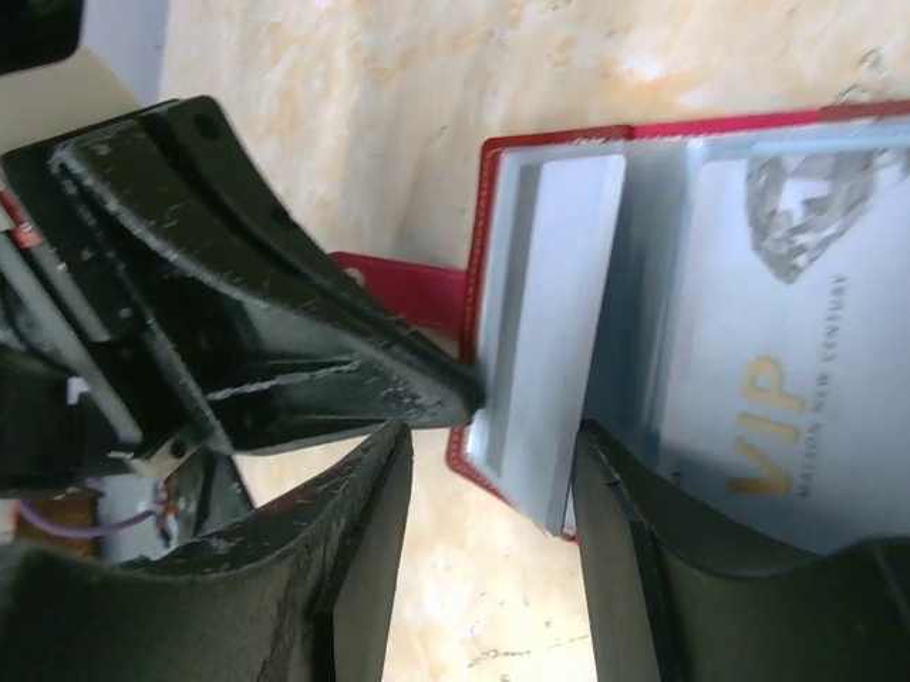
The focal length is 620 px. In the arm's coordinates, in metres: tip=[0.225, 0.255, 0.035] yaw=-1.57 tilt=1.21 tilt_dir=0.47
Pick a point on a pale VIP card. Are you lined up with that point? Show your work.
Pale VIP card: pixel (849, 249)
Where the gripper would land if lowered vertically: (530, 429)
Offset right in the image ~ 0.079 m
Offset up in the image ~ 0.031 m
Image right, in the arm's axes = (cos(yaw), sin(yaw)) = (cos(-1.57), sin(-1.57)) = (0.001, -1.000)
Image up, in the arm's axes = (-sin(yaw), cos(yaw)) = (1.000, 0.001)
Move = offset right * image right + offset up * image up = 0.079 * (0.001, -1.000) + 0.031 * (1.000, 0.001) = (0.031, -0.079) m
Goal = tip + move = (0.225, 0.255) + (0.031, -0.079) = (0.256, 0.176) m
Distance to move = sqrt(0.031**2 + (-0.079)**2) = 0.085 m
Lined up (within 0.02 m)? 0.085 >= 0.02, so no
